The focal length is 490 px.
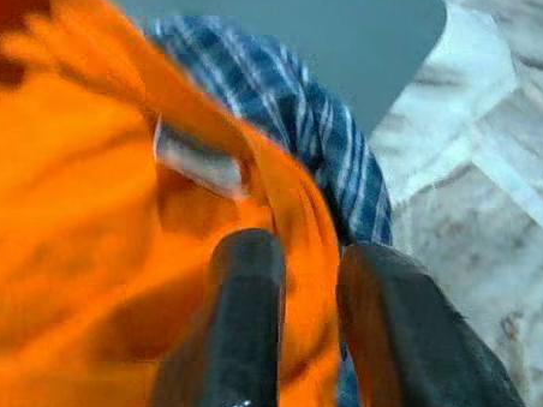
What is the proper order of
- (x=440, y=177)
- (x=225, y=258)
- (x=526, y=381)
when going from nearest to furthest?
(x=225, y=258)
(x=526, y=381)
(x=440, y=177)

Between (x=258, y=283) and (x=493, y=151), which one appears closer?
(x=258, y=283)

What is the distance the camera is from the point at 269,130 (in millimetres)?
195

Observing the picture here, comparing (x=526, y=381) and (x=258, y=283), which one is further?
(x=526, y=381)

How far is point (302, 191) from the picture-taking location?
7.33 inches

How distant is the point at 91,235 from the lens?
0.515 feet

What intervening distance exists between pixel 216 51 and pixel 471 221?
2.985 ft

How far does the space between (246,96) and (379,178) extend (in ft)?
0.217

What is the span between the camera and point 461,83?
1.210 m

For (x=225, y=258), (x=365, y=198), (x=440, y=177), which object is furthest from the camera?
(x=440, y=177)

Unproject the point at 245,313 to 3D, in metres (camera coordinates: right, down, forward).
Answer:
(-0.004, 0.015, 0.067)

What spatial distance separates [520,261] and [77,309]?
101.2 cm

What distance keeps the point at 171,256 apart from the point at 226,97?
7.2 centimetres

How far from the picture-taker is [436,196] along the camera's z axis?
1.017m

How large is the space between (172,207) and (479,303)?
868 millimetres

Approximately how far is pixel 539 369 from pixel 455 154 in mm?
474

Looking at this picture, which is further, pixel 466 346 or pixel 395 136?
pixel 395 136

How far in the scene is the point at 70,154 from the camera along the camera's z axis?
0.559ft

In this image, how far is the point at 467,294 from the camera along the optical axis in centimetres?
91.4

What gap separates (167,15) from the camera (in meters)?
0.312

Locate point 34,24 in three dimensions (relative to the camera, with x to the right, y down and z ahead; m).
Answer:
(-0.087, -0.065, 0.184)

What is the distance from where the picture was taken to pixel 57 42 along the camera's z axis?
0.605ft

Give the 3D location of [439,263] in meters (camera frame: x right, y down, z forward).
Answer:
(0.324, 0.117, 0.937)
